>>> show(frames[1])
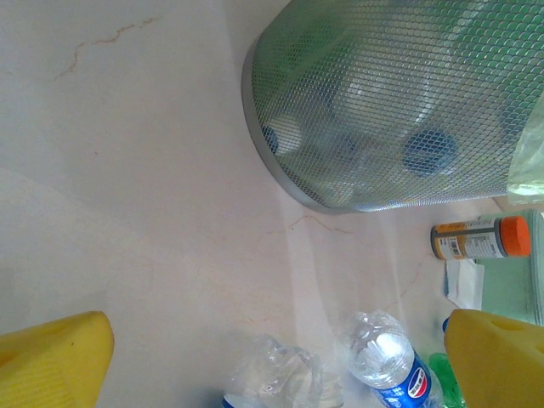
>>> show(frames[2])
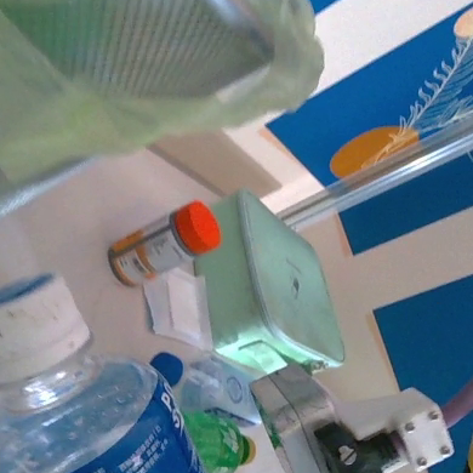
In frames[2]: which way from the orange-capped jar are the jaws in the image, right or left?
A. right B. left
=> A
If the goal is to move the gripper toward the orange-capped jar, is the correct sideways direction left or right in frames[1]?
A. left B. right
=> B
